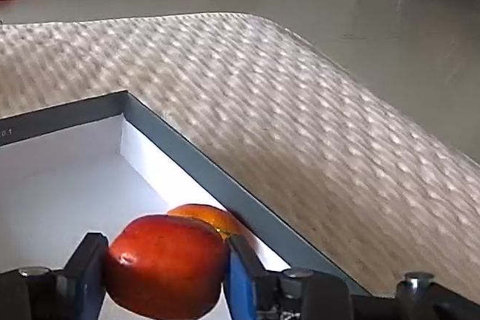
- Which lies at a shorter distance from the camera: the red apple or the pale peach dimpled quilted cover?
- the red apple
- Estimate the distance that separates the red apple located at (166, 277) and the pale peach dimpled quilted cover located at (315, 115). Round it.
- 31 centimetres
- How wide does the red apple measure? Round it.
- 3 centimetres
